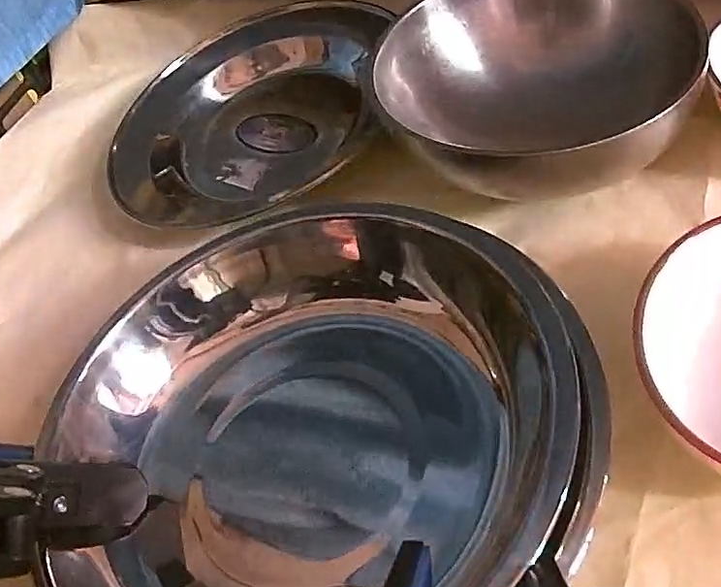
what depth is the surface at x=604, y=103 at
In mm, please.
It's about 240 millimeters away.
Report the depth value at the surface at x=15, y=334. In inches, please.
Roughly 12.3 inches from the viewpoint.
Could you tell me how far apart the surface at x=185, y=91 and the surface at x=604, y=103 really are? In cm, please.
That's roughly 21.8 centimeters.
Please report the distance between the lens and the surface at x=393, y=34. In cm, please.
It's 26.8 centimeters away.
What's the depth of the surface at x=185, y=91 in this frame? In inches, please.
It's about 14.2 inches away.
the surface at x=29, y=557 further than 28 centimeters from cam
No
